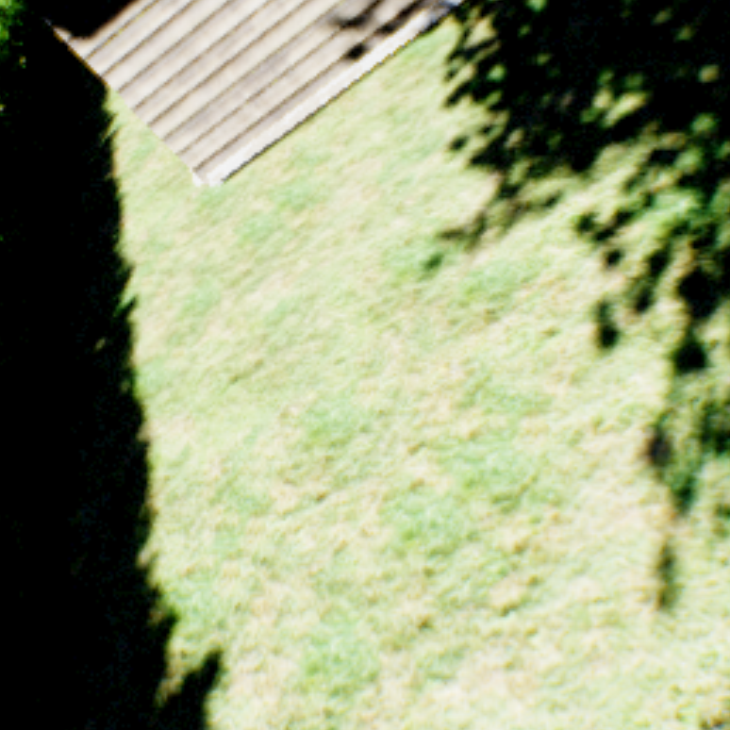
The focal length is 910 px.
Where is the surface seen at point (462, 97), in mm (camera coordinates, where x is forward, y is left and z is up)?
(7811, -834, 2358)

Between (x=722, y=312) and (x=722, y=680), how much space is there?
1.91 metres

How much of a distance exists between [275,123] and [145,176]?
2.46 meters

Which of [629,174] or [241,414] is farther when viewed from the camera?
[241,414]

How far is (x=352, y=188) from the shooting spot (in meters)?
7.98

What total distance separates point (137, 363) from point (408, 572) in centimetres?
398

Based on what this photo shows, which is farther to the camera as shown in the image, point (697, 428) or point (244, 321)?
point (244, 321)

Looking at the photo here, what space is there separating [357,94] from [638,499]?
5495 mm

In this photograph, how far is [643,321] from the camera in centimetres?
541

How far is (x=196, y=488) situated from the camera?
681 centimetres

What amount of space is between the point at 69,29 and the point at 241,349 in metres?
3.59

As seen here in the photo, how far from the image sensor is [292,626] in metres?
5.58

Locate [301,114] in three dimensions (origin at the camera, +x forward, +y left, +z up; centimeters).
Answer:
(906, 67, 260)

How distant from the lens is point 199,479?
270 inches

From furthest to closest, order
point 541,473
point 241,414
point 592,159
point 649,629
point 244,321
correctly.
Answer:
point 244,321 → point 241,414 → point 592,159 → point 541,473 → point 649,629

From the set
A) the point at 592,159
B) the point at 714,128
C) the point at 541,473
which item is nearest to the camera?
the point at 541,473

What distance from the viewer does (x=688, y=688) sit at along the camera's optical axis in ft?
13.9

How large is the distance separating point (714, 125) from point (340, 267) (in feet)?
9.58

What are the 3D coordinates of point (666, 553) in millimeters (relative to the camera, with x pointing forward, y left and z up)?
(4604, -1375, -839)

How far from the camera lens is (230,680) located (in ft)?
18.4

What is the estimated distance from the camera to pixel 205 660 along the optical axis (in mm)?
5818

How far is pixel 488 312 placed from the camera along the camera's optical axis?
6.15 m

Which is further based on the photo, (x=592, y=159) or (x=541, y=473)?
(x=592, y=159)
